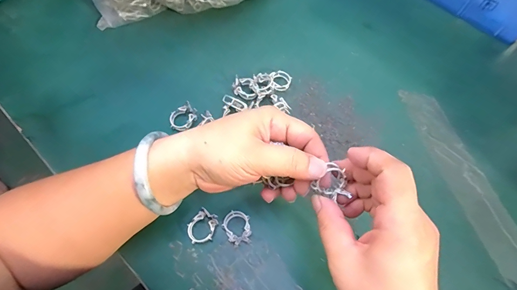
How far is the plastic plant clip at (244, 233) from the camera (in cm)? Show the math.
Endpoints: (236, 210), (236, 246)
Real size ≈ 3.4 cm
Size in pixels = 246 - 210 = 36 px
Focal length ≈ 310 px
Distance = focal length * real size / size in pixels = 310 * 3.4 / 36 = 29.3 cm
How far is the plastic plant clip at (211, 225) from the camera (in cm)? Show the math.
Endpoints: (211, 213), (192, 244)
Real size ≈ 3.4 cm
Size in pixels = sqrt((211 - 192)^2 + (244 - 213)^2) = 36 px
Distance = focal length * real size / size in pixels = 310 * 3.4 / 36 = 29.3 cm
